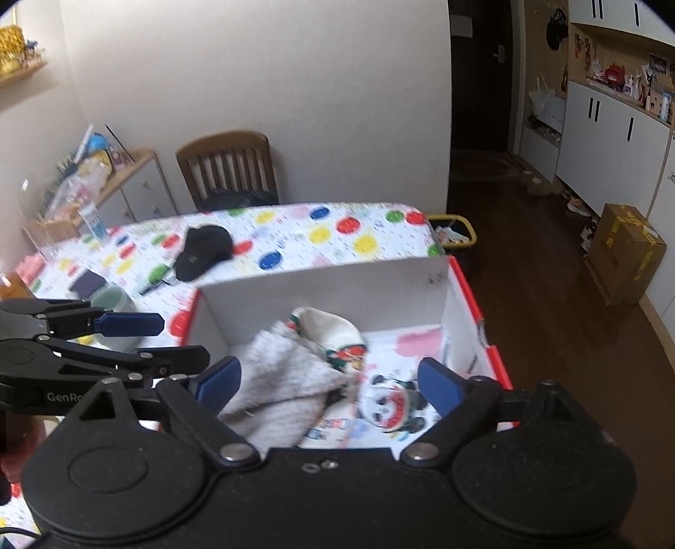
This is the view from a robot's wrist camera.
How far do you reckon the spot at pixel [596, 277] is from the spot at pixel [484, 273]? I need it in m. 0.709 m
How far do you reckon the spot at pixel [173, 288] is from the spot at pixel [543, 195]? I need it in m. 2.515 m
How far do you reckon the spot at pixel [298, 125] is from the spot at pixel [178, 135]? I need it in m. 0.529 m
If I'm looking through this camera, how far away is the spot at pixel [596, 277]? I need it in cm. 126.6 cm
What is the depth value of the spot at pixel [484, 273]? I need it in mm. 1441 mm
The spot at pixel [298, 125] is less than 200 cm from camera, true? Yes
